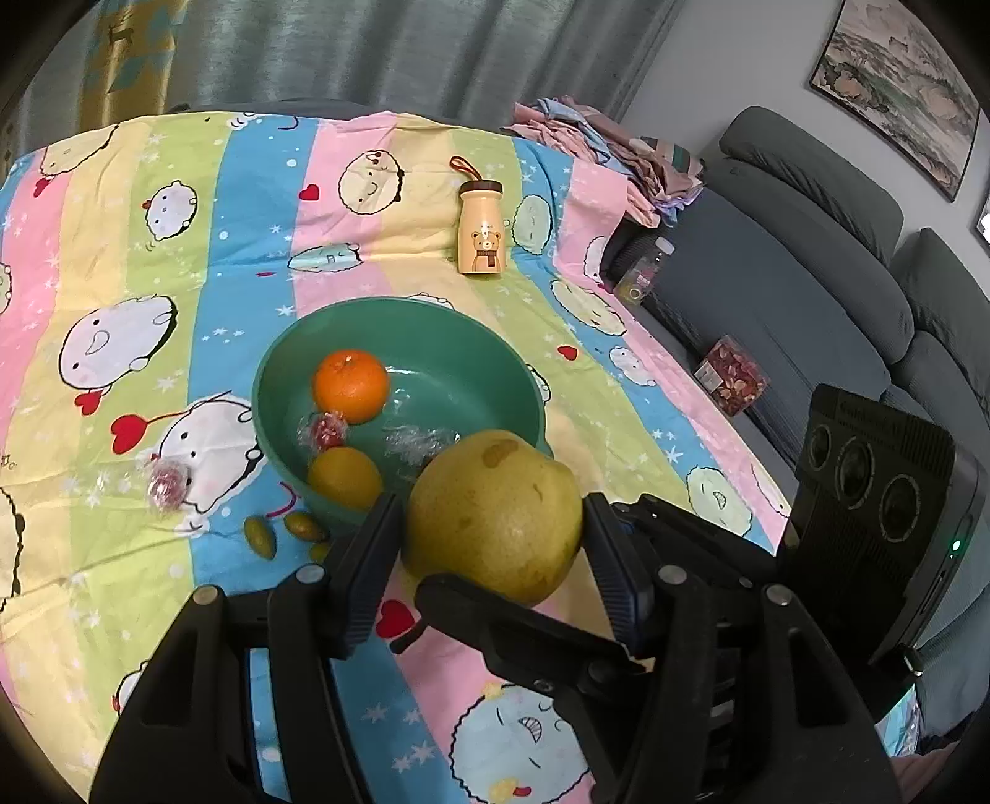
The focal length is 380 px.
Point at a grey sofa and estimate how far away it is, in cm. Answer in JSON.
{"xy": [805, 279], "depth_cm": 59.8}
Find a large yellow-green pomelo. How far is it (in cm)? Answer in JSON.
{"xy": [495, 514], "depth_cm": 9.6}
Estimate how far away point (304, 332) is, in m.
0.263
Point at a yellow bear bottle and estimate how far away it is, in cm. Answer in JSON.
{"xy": [481, 229], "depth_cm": 48.7}
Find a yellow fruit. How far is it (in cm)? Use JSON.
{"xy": [344, 477], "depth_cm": 22.1}
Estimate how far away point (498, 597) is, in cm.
8.2
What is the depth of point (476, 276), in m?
0.537
